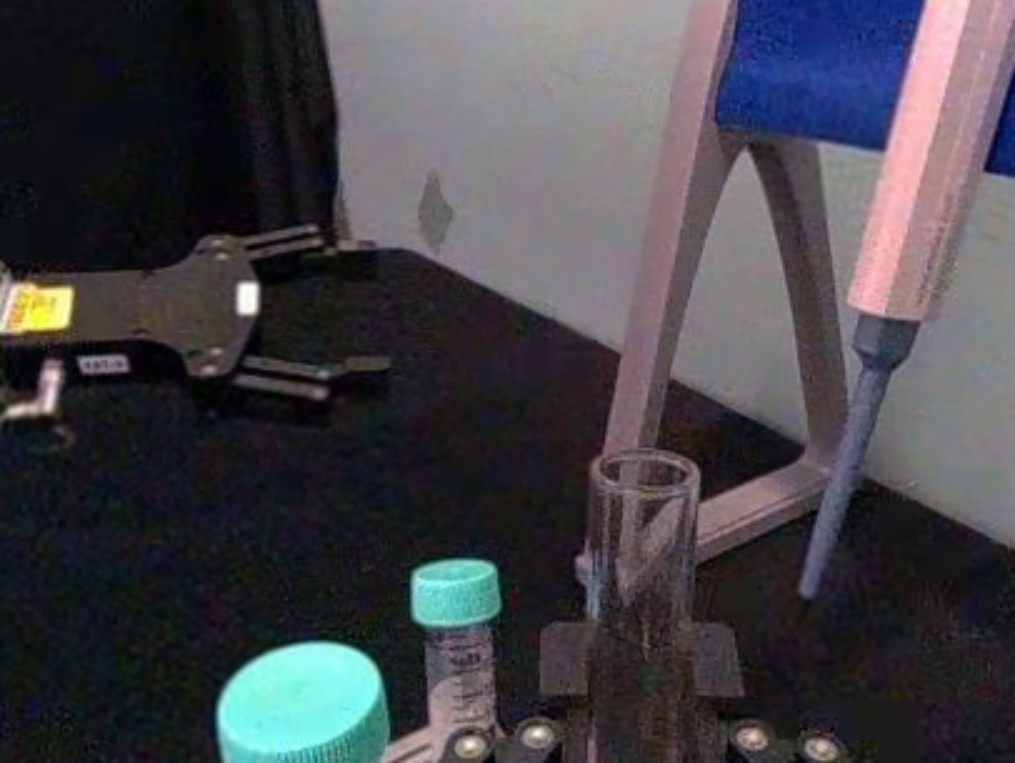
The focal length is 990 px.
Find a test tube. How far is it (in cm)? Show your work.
Pixel: (623, 514)
Opposite edges: (591, 651), (691, 652)
Size in the image = √((691 - 591)² + (652 - 651)²) = 100 px
Actual size ≈ 1.5 cm
Distance from the camera = focal length × actual size / size in the image = 990 × 1.5 / 100 = 14.8 cm
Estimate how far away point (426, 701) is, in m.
0.377
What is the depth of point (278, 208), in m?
1.015
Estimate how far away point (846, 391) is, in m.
0.496
